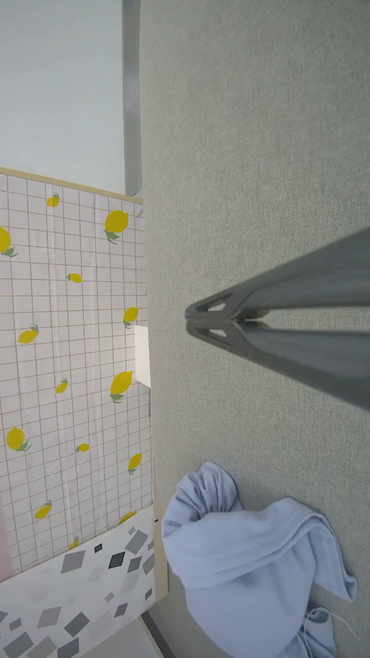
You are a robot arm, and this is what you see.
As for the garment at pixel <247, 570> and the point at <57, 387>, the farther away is the point at <57, 387>.
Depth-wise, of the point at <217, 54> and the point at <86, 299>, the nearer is the point at <217, 54>.
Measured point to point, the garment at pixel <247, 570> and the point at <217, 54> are 50.7 centimetres apart.
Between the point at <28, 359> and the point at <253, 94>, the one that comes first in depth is the point at <253, 94>.
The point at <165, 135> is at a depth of 34.6 centimetres.
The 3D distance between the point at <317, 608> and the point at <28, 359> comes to 76.4 centimetres.
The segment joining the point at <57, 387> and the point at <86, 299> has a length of 28.3 centimetres.
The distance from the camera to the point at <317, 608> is 22.3 centimetres.
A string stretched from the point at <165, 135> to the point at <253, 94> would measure 15.3 centimetres.
